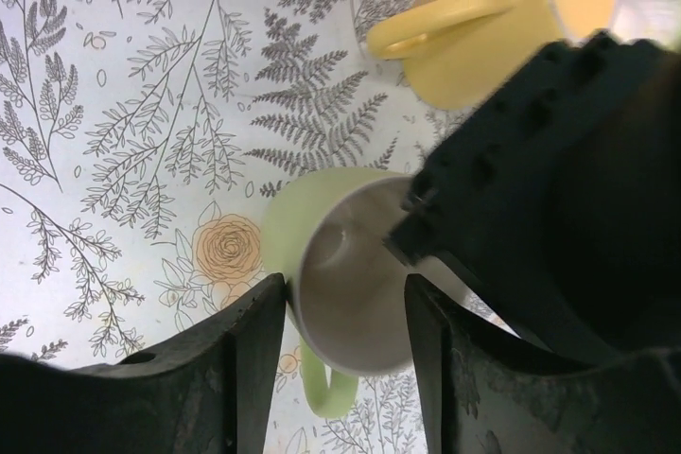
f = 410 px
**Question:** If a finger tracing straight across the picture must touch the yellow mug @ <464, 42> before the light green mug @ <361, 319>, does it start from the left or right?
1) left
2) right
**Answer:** 2

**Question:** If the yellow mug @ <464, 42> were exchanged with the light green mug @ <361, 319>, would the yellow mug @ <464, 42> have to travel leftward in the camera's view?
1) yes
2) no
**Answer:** 1

